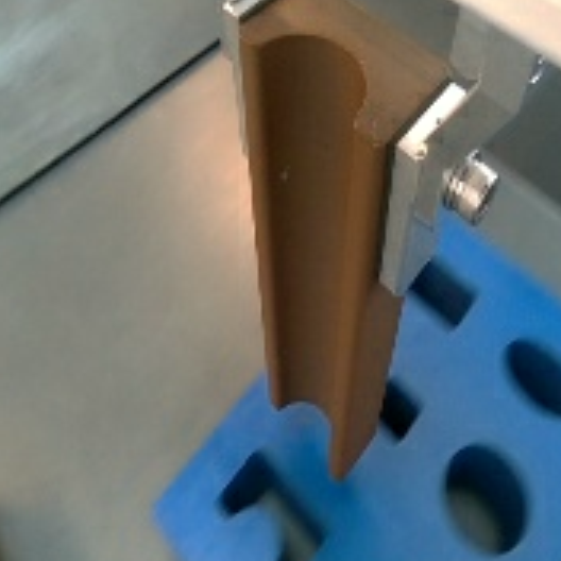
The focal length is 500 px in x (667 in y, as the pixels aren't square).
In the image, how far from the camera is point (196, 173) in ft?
1.41

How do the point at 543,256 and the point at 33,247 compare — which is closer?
the point at 543,256

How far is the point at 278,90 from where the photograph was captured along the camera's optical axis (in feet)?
0.42

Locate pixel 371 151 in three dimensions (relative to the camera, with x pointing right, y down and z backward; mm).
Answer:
(19, -20, -102)

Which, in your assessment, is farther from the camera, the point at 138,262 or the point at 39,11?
the point at 39,11

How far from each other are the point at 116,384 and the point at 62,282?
8.7cm

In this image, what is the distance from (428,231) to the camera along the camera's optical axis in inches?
4.55

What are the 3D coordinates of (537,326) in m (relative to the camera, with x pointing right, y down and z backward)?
(0.149, 0.020, -0.280)

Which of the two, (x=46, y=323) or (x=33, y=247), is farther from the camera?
(x=33, y=247)

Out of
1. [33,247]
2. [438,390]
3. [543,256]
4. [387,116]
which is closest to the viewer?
[387,116]

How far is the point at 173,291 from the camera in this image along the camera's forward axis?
37.2 cm

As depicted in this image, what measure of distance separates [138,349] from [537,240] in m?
0.30

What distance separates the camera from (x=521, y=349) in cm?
28.3

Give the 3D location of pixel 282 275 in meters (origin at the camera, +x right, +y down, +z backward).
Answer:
(0.001, -0.001, -0.168)

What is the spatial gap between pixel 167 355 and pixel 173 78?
0.778 feet

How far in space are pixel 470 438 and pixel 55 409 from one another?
259 mm

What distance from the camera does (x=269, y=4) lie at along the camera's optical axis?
125 mm

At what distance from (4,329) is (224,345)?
161mm

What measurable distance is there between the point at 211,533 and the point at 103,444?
0.11 metres

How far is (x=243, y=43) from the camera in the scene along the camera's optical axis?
11.9 centimetres

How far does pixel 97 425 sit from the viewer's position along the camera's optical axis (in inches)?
12.80

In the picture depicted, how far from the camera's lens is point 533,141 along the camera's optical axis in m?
0.38

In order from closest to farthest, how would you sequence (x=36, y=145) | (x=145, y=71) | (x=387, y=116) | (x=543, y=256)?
(x=387, y=116)
(x=543, y=256)
(x=36, y=145)
(x=145, y=71)
